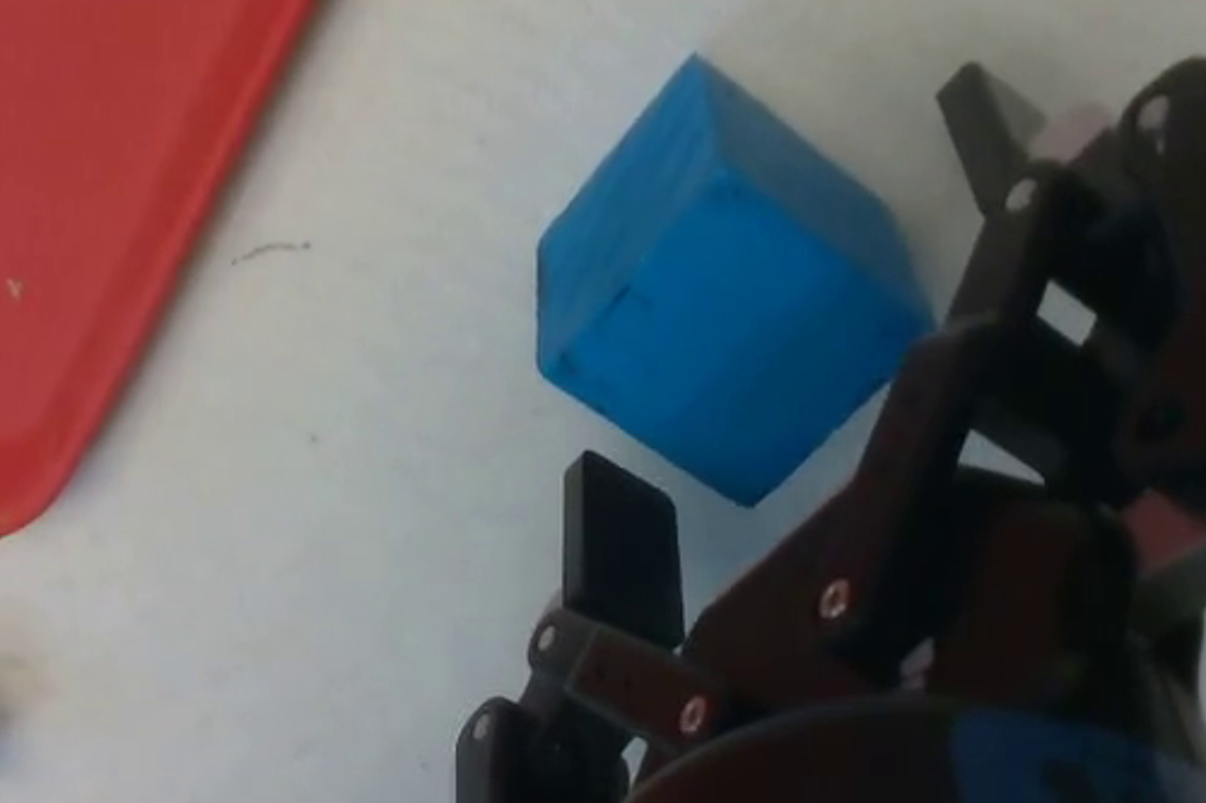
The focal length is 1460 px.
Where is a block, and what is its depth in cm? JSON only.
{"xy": [724, 317], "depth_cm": 23.9}
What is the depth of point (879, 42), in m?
0.262
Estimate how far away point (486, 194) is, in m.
0.277
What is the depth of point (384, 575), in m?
0.333
